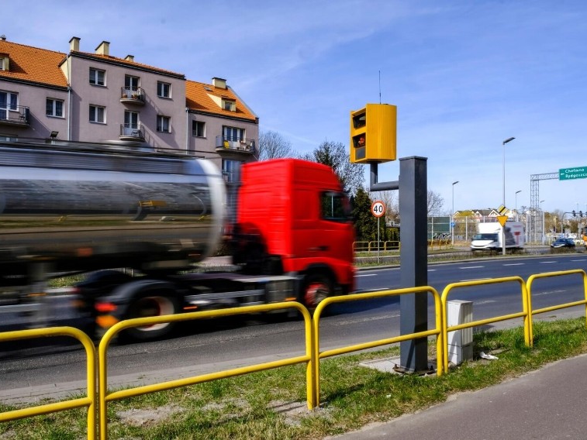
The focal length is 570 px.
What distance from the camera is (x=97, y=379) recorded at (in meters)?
3.81

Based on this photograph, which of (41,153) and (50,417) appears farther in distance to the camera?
(41,153)

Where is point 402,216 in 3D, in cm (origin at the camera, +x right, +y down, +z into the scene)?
(117, -4, 612)

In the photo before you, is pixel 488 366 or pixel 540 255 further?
pixel 540 255

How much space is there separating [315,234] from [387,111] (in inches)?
207

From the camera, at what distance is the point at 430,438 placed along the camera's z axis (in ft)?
13.9

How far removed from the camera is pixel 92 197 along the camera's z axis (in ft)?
27.6

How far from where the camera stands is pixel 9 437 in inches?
164

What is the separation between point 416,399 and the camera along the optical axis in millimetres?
5148

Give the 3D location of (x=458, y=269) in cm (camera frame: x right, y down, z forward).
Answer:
(733, 222, 2528)

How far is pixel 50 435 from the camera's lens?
417 centimetres

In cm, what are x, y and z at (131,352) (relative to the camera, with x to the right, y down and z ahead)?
(-231, 188, 806)

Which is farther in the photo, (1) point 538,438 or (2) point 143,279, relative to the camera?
(2) point 143,279

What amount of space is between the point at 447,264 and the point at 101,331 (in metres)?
24.3

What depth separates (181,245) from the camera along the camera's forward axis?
9336 millimetres

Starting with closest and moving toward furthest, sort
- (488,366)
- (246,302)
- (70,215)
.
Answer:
(488,366), (70,215), (246,302)

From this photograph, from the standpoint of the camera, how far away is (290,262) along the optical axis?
35.2ft

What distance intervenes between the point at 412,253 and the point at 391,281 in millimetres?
13041

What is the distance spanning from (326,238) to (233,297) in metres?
2.40

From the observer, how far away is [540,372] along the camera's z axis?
20.3 ft

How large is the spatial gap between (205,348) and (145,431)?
4035mm

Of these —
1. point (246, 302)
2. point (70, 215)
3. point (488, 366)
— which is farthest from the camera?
point (246, 302)

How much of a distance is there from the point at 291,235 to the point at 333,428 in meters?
6.43
